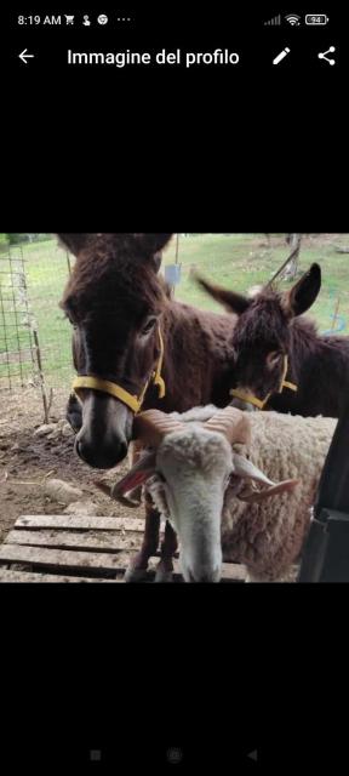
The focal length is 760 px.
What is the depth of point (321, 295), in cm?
239.4
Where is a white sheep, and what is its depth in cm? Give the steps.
Position in the image: (226, 486)
Edges: (141, 460), (310, 506)
Span in pixels = √((310 − 141)² + (506 − 460)²) = 175 px
Actual span ≈ 56.8 cm
Distance = focal length × actual span ÷ span in pixels = 760 × 56.8 ÷ 175 = 246.7 cm
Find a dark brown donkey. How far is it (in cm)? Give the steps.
Position in the image: (136, 352)
Edges: (124, 235), (162, 580)
Span in pixels = √((162 − 124)² + (580 − 235)²) = 347 px
Actual span ≈ 106.6 cm
Distance = focal length × actual span ÷ span in pixels = 760 × 106.6 ÷ 347 = 233.5 cm
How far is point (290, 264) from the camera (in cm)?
237.0
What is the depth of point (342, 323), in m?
2.438
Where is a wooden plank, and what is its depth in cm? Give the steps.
Position in the image: (76, 540)
Edges: (6, 536), (141, 542)
Span in pixels = √((141 − 6)² + (542 − 536)²) = 135 px
Actual span ≈ 45.0 cm
Distance = focal length × actual span ÷ span in pixels = 760 × 45.0 ÷ 135 = 253.3 cm
